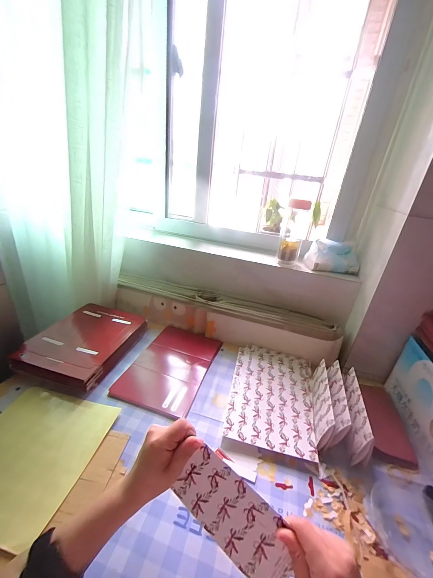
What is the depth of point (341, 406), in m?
0.468
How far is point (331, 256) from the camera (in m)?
0.670
